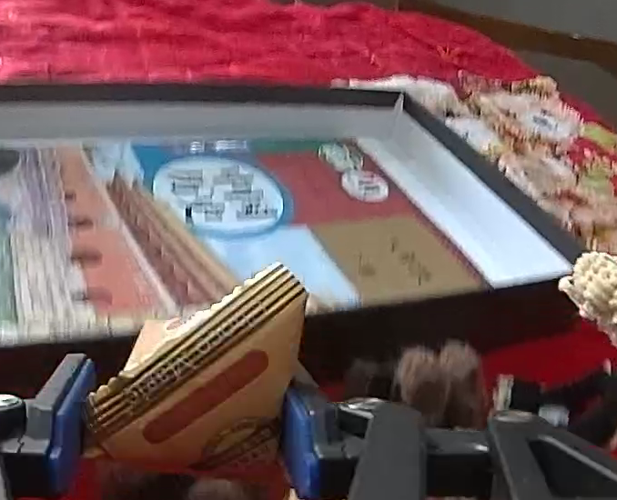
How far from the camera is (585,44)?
102.6 cm

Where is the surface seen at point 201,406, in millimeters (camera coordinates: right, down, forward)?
(-21, 32, 133)

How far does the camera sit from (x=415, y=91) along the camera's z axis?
22.89 inches

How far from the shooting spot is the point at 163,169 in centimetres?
37.5

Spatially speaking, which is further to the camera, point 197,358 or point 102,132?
point 102,132

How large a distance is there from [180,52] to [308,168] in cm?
20.7

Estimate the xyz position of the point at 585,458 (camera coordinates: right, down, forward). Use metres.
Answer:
(0.040, 0.030, 0.088)

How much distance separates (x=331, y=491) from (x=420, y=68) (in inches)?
23.12

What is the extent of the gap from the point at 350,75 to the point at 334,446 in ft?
1.70

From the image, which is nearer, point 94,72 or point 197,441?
point 197,441

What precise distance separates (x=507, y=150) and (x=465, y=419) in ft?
1.12

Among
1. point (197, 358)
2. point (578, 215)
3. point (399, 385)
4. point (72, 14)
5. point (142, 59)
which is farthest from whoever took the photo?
point (72, 14)

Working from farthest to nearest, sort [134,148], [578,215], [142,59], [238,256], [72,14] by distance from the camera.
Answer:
[72,14], [142,59], [578,215], [134,148], [238,256]

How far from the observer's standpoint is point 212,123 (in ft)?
1.38

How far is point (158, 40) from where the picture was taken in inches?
22.06

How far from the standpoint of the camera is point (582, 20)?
1.26 metres

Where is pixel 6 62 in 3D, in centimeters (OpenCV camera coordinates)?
(-23.0, -14.6, 47.2)

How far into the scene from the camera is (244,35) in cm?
62.3

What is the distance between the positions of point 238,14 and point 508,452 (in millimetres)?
640

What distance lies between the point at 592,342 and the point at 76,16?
0.51 m

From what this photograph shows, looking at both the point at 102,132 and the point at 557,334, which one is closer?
the point at 557,334

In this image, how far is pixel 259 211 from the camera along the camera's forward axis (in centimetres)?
36.6

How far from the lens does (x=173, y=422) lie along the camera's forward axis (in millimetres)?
132
